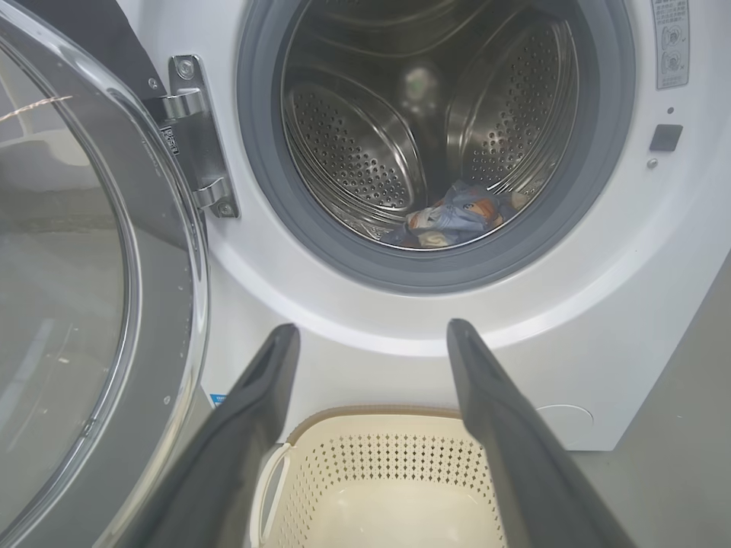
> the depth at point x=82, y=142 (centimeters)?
21 cm
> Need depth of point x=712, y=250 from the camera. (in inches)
13 in
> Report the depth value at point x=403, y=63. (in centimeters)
53 cm
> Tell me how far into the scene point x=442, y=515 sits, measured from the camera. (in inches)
19 in
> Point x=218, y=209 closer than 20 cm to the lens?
no
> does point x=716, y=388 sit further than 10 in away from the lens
yes
